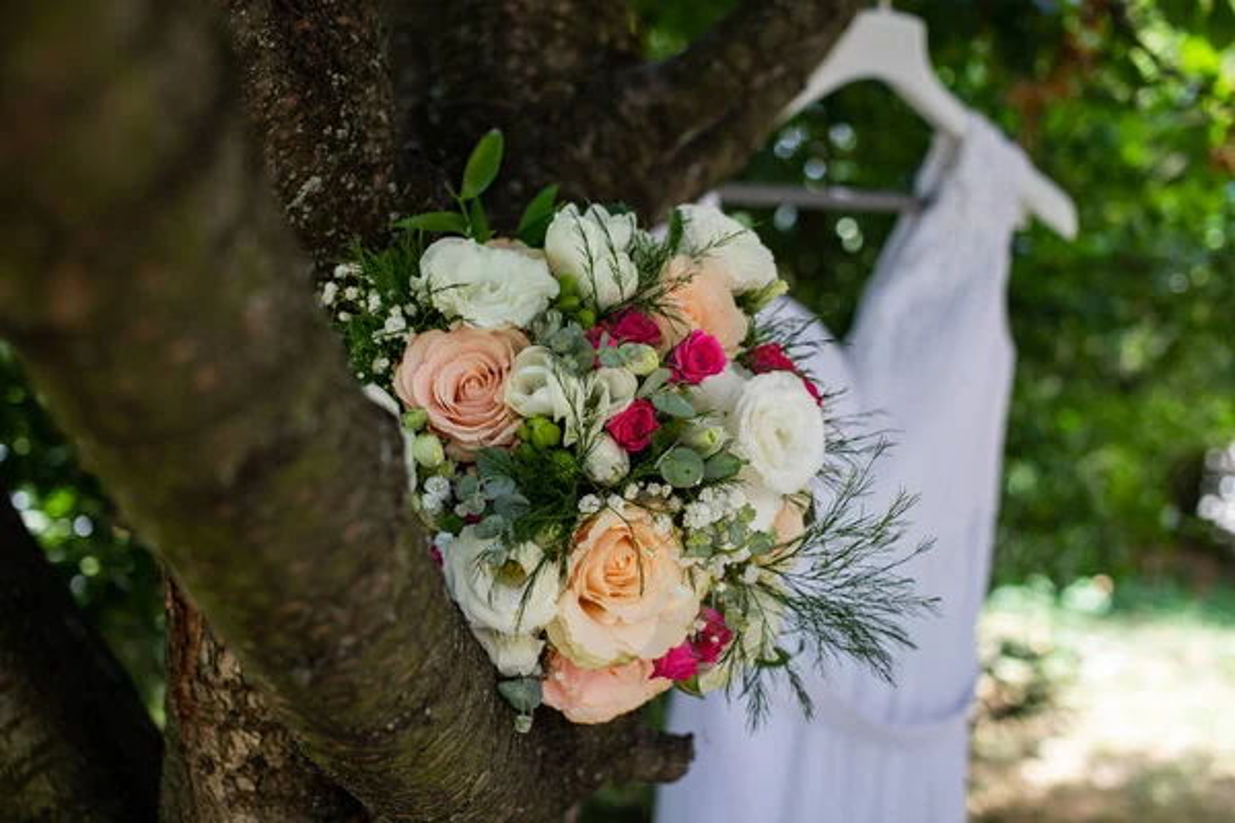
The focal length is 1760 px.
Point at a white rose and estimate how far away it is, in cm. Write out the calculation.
Pixel: (486, 282)
Endpoints: (420, 270), (556, 295)
Apparent size = sqrt((556 - 420)^2 + (295 - 270)^2) = 138 px
True size: about 6.1 cm
Depth = focal length * true size / apparent size = 1760 * 6.1 / 138 = 77.8 cm
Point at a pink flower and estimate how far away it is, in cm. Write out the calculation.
Pixel: (600, 690)
Endpoints: (544, 692), (672, 684)
Apparent size = sqrt((672 - 544)^2 + (692 - 684)^2) = 128 px
True size: about 5.9 cm
Depth = focal length * true size / apparent size = 1760 * 5.9 / 128 = 81.1 cm
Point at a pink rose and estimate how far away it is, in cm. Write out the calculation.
Pixel: (624, 591)
Endpoints: (597, 667), (651, 513)
Apparent size = sqrt((651 - 597)^2 + (667 - 513)^2) = 163 px
True size: about 7.2 cm
Depth = focal length * true size / apparent size = 1760 * 7.2 / 163 = 77.7 cm
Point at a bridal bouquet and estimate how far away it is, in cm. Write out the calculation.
Pixel: (618, 451)
Endpoints: (408, 221), (881, 669)
Apparent size = sqrt((881 - 408)^2 + (669 - 221)^2) = 651 px
True size: about 29.2 cm
Depth = focal length * true size / apparent size = 1760 * 29.2 / 651 = 78.9 cm
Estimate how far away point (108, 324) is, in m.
0.532
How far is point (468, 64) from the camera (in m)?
1.049
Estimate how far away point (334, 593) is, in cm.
62.8
